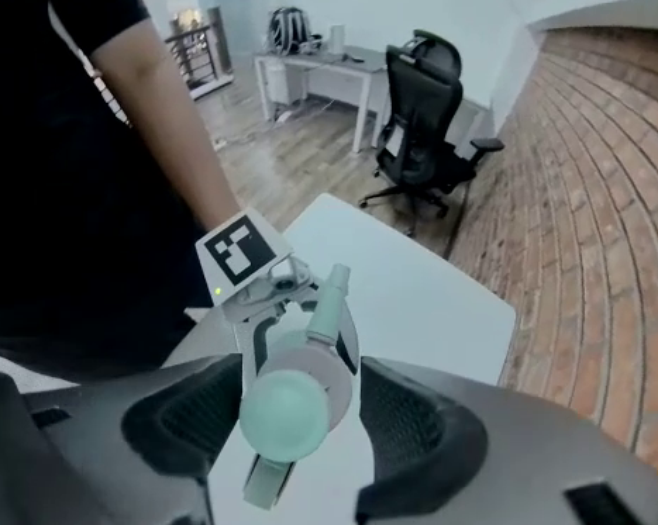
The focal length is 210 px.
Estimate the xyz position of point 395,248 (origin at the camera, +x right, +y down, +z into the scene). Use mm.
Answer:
(158, -33, 501)

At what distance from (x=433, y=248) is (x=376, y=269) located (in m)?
1.118

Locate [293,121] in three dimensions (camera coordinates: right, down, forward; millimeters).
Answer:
(-358, -1569, 2074)

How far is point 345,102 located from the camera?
2.214 m

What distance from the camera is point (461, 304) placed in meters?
0.451

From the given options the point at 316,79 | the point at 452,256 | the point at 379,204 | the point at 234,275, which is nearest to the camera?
the point at 234,275

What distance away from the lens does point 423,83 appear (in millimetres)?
721

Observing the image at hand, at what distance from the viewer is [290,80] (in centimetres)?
200.4

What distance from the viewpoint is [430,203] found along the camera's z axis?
147.5 centimetres

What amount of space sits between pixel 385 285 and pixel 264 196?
1374mm

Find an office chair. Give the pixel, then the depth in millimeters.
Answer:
(429, 124), 857 millimeters

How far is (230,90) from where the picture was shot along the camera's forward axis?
2.509 m

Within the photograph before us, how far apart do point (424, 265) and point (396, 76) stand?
97.4cm

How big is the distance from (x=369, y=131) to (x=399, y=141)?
1222 mm

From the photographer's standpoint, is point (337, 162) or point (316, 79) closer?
point (337, 162)

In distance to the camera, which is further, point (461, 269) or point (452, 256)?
point (452, 256)

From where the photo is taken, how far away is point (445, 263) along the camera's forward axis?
495 mm

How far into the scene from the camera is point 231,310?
208mm
